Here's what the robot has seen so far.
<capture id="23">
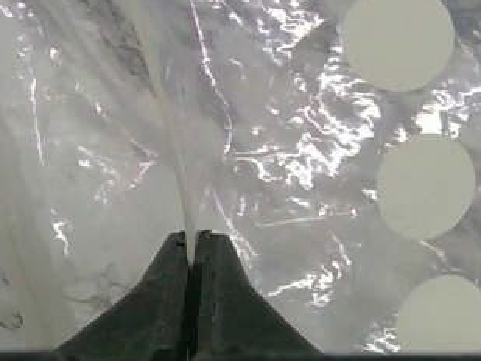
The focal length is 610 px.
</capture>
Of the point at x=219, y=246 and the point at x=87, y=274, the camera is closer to the point at x=219, y=246.
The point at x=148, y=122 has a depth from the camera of 26 centimeters.
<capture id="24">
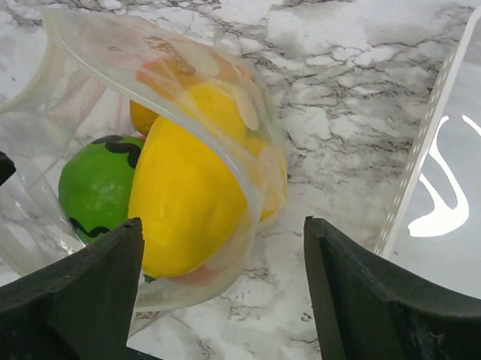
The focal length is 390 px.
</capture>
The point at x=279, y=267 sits 37 centimeters from the camera.
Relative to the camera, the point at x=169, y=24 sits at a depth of 39 centimeters.
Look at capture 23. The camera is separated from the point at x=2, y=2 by 25 centimeters.
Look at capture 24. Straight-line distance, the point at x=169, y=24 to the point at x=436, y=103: 26 centimeters.
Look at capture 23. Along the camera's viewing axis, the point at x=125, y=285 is 25 centimeters out.
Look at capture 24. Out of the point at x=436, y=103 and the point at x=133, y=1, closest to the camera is the point at x=436, y=103.
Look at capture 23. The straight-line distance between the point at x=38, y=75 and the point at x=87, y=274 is 9 centimeters.
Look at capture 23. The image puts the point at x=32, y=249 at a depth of 25 centimeters.
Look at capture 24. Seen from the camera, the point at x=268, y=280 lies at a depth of 37 centimeters.
